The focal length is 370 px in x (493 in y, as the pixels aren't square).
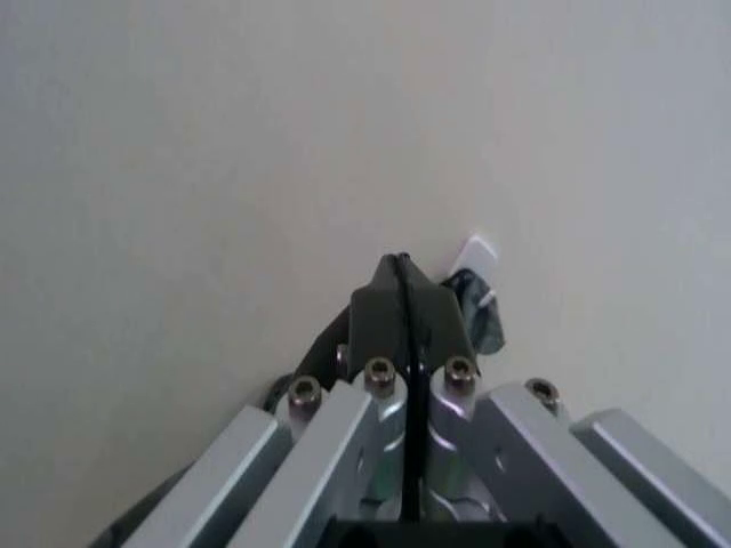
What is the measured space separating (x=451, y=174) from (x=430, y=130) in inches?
1.77

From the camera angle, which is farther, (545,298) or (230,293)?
(545,298)

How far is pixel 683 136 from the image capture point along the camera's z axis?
489 millimetres

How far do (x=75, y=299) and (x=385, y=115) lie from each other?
260 millimetres

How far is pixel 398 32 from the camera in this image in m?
0.295

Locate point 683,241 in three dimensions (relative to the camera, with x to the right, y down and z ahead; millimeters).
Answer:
(511, -37, 589)

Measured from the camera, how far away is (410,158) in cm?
34.1

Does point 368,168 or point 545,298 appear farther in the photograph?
point 545,298

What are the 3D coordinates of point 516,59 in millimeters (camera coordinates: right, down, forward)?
(145, -150, 348)

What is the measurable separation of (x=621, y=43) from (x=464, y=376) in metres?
0.442

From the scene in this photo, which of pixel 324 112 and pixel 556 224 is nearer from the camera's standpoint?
pixel 324 112

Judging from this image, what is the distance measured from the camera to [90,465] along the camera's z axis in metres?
0.317

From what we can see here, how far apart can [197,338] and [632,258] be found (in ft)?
1.942

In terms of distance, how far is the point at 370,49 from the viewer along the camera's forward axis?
0.291 metres

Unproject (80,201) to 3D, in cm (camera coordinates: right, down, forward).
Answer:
(-19.1, -3.6, 24.9)

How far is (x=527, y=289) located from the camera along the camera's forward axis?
0.477 metres

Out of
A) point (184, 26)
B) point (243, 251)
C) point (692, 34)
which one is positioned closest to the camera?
point (184, 26)

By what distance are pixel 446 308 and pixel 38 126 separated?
262 millimetres

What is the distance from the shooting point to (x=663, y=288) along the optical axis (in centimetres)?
61.9

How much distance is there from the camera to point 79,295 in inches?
10.56

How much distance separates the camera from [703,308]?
0.706m

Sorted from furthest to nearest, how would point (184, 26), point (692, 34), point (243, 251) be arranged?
point (692, 34), point (243, 251), point (184, 26)

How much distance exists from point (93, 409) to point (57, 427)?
0.026 meters
